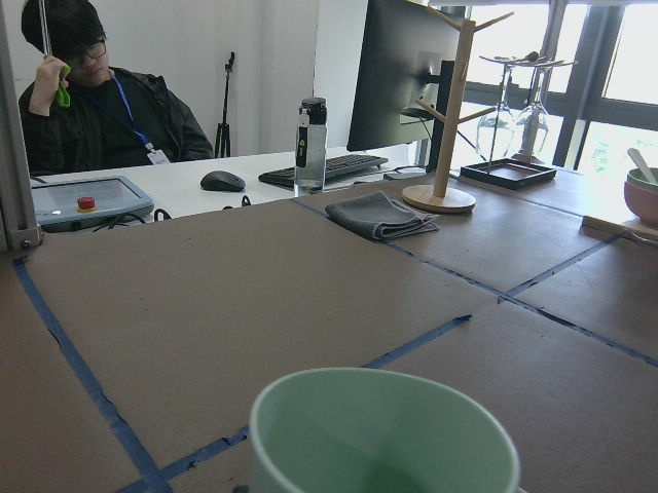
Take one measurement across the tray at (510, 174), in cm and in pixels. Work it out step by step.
Actual size ≈ 16.8 cm
Edge pixels: (468, 165), (545, 180)
Size in pixels = √((545 − 468)² + (180 − 165)²) = 78 px
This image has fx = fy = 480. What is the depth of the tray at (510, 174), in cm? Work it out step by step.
Distance = focal length × actual size ÷ size in pixels = 480 × 16.8 ÷ 78 = 103.4 cm
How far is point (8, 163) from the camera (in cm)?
49.0
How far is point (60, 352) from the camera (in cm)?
37.6
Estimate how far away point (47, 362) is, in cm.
36.4
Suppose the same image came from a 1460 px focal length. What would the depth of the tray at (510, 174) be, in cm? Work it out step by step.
Distance = focal length × actual size ÷ size in pixels = 1460 × 16.8 ÷ 78 = 314.5 cm
